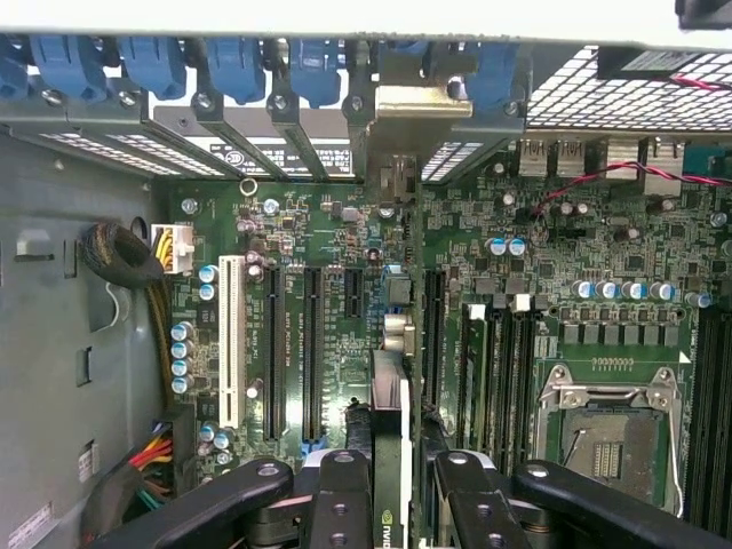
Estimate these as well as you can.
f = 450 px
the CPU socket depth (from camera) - 23 cm
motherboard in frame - True
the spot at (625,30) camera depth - 8 cm
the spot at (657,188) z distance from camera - 20 cm
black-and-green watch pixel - Not in this picture
